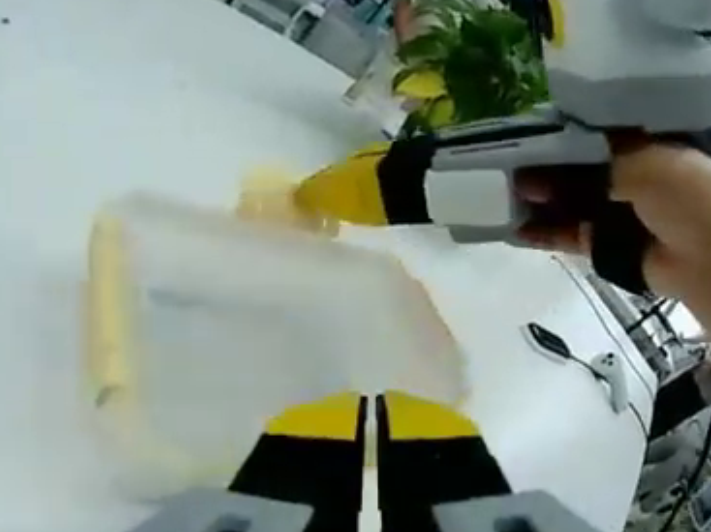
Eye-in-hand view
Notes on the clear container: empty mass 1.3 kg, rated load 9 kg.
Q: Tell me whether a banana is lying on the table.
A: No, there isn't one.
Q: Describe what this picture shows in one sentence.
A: Above a white table, a hand holds a grey and black gripper with yellow tips near a blurry clear container with yellow latches, with a leafy plant and clutter in the background.
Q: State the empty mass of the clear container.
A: 1.3 kg
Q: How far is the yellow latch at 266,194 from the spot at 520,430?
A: 320 millimetres.
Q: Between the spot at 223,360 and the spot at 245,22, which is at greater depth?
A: The spot at 245,22.
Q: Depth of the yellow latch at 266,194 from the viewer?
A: 188 millimetres.
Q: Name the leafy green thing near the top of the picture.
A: A plant.
